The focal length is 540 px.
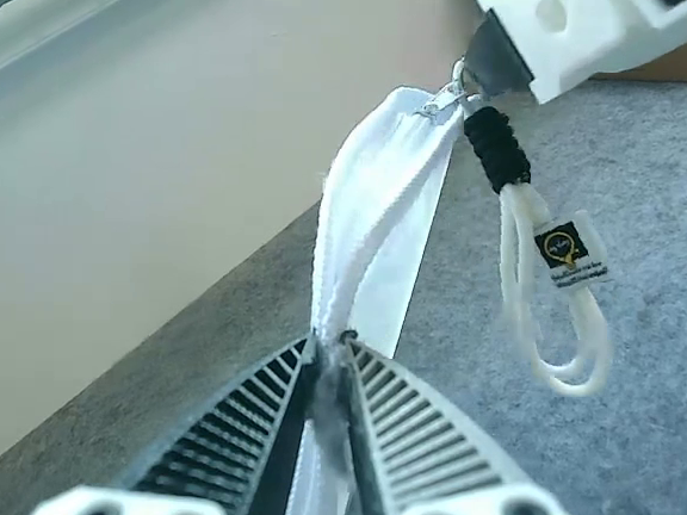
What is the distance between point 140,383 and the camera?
0.448 meters

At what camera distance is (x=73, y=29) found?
1.265 ft

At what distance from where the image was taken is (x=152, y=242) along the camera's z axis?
18.29 inches

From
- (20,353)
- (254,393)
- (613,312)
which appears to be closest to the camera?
(254,393)

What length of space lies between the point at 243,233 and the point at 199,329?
10.1cm

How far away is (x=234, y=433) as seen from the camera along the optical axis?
9.6cm

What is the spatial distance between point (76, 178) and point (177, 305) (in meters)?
0.143

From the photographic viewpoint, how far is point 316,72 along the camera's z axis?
1.683ft

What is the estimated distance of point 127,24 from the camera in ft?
1.339

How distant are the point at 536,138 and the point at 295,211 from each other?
0.795ft

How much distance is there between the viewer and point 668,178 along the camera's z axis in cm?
39.7

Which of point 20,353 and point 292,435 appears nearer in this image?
point 292,435

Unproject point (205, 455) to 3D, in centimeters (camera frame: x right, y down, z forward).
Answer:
(-2.3, 3.3, 9.1)

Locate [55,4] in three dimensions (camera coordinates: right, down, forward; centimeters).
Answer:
(-19.9, -17.5, 37.3)

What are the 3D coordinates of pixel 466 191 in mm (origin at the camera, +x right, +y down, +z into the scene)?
(112, -60, 488)

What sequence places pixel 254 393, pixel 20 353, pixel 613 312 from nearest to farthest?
1. pixel 254 393
2. pixel 613 312
3. pixel 20 353

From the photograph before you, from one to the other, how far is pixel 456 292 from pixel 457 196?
130 millimetres

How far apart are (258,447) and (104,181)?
15.27 inches

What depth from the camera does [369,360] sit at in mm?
123

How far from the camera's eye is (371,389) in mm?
112

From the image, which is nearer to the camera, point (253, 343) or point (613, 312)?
point (613, 312)

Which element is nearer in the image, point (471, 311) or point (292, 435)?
point (292, 435)

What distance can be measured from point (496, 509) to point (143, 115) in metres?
0.427
